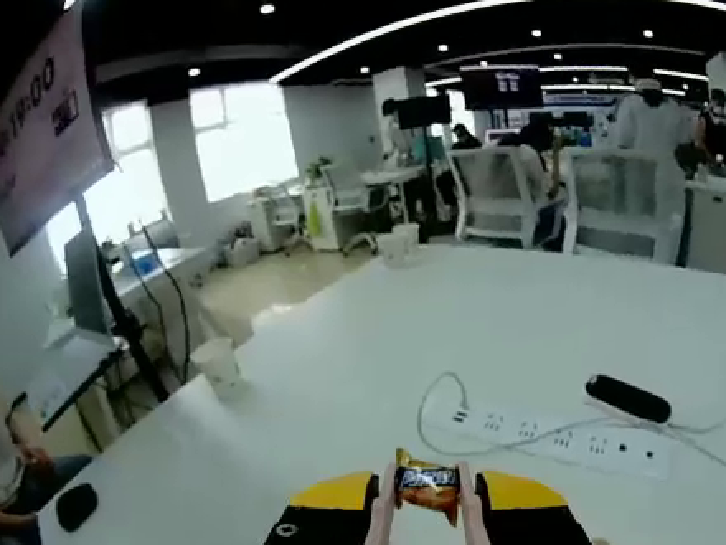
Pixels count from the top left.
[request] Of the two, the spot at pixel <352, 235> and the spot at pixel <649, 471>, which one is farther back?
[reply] That's the spot at pixel <352, 235>.
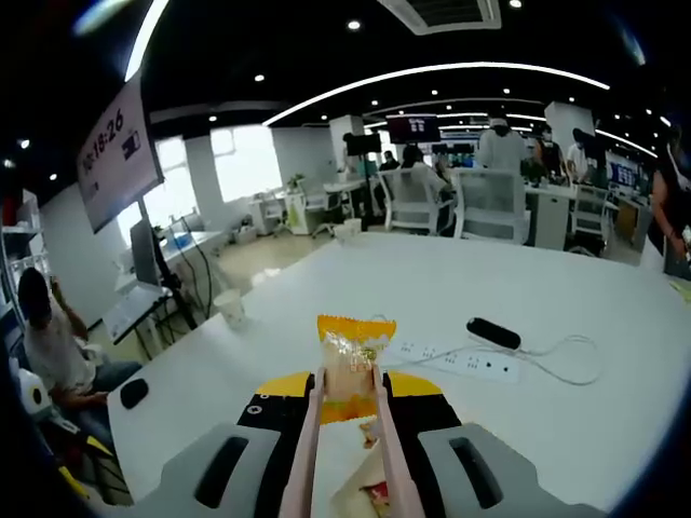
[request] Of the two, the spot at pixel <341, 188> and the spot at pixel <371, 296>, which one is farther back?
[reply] That's the spot at pixel <341, 188>.
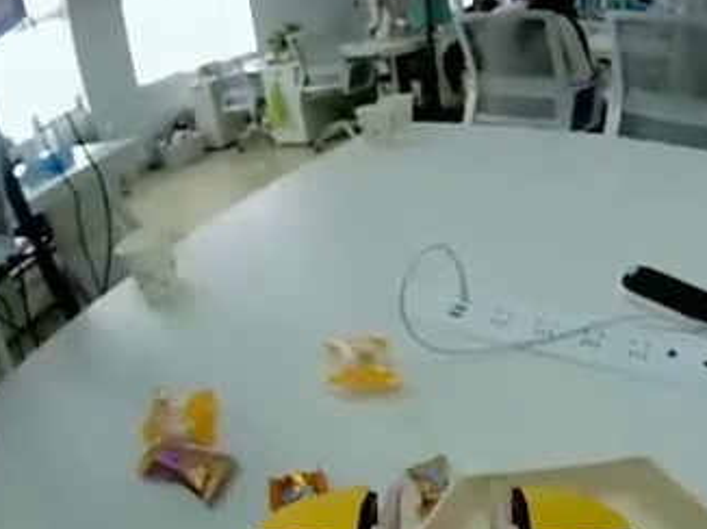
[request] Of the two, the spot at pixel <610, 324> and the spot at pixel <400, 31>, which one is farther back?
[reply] That's the spot at pixel <400, 31>.
